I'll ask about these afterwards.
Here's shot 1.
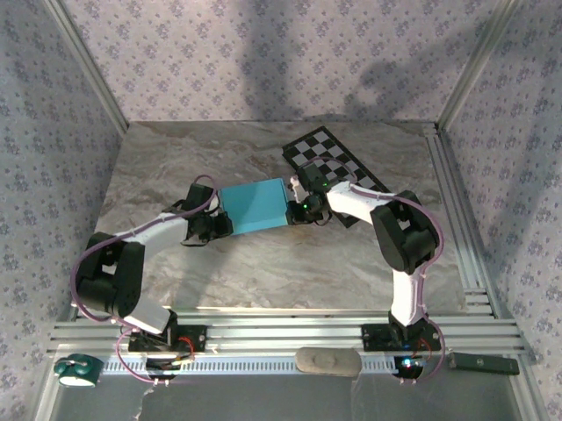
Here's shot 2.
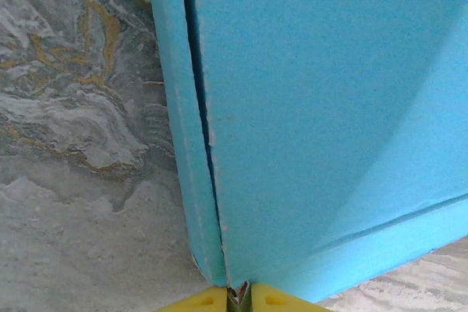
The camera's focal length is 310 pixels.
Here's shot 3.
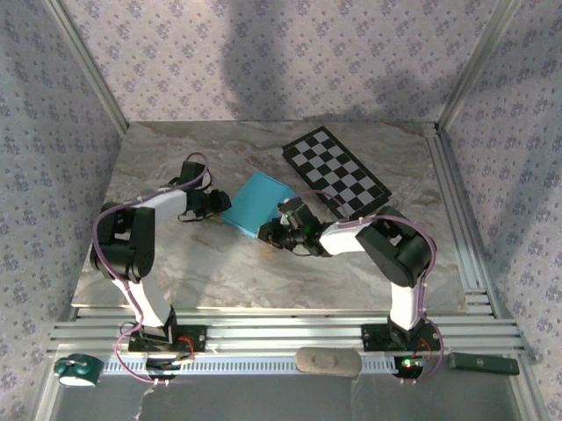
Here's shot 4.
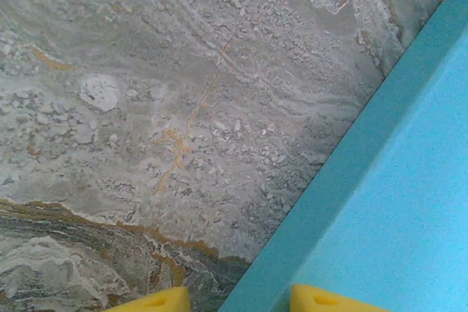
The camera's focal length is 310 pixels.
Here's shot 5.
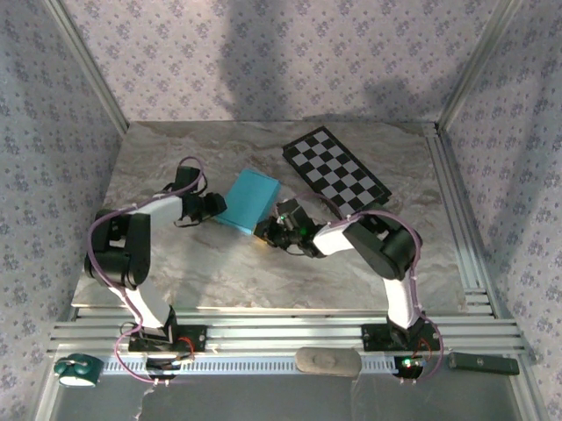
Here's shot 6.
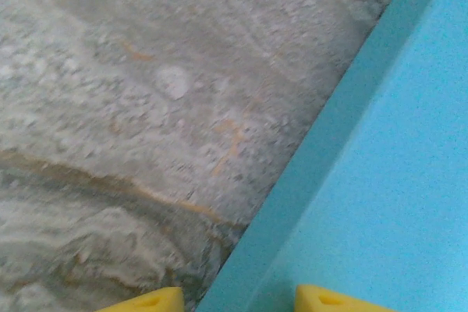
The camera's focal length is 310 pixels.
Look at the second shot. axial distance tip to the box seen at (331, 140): 2.4 cm
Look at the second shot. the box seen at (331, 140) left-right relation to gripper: right
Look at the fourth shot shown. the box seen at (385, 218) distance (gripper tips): 6.2 cm
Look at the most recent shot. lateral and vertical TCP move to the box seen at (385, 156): 5.2 cm right, 3.6 cm up
